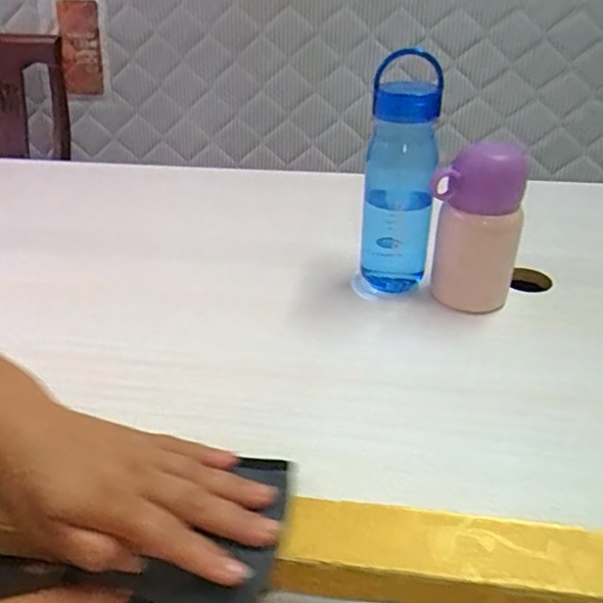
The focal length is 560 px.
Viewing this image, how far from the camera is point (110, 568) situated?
0.320m

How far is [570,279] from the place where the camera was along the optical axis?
603 millimetres

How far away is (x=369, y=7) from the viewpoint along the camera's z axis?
1.575 meters

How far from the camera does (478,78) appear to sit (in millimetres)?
1613

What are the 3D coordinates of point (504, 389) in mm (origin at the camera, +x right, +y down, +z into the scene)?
(164, 71, 450)

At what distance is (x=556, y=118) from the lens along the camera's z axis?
64.14 inches

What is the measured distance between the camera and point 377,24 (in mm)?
1607

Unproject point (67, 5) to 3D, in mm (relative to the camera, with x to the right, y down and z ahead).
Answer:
(-687, -867, 1632)

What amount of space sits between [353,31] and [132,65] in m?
0.665

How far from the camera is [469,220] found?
51.1cm

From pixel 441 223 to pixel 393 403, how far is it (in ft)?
0.620

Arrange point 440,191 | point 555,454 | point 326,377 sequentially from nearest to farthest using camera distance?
point 555,454, point 326,377, point 440,191

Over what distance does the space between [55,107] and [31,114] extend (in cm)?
8.2

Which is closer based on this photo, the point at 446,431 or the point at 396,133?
the point at 446,431

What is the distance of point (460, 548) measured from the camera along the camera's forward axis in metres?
0.327

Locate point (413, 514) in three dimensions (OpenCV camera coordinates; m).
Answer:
(0.070, 0.132, 0.347)

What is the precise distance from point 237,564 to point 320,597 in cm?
6.5

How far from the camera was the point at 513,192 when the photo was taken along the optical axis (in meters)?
0.502

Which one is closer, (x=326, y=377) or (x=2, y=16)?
(x=326, y=377)

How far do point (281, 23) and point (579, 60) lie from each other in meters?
0.815

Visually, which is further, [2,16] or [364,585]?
[2,16]

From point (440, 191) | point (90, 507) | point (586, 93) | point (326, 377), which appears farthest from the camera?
point (586, 93)

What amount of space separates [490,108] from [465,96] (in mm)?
95
